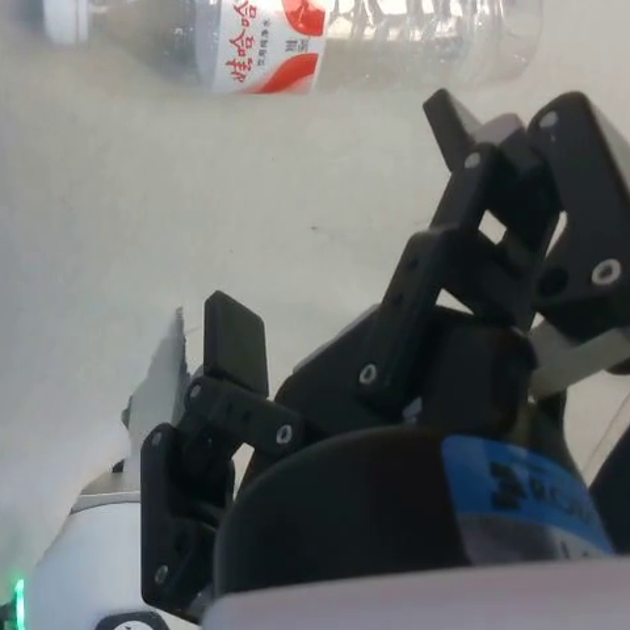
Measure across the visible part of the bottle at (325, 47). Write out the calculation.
True size ≈ 19.8 cm
Endpoints: (124, 47), (536, 47)
Apparent size = 536 - 124 = 412 px
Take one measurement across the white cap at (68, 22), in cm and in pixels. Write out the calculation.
True size ≈ 1.8 cm
Endpoints: (45, 22), (88, 22)
Apparent size = 88 - 45 = 43 px
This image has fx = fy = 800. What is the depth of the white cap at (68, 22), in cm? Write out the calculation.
Depth = focal length × true size / apparent size = 800 × 1.8 / 43 = 33.5 cm
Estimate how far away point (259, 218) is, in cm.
48.6
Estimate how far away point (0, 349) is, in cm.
51.0
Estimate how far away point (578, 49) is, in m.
0.456
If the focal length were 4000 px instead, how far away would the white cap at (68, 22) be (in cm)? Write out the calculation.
Depth = focal length × true size / apparent size = 4000 × 1.8 / 43 = 167.4 cm
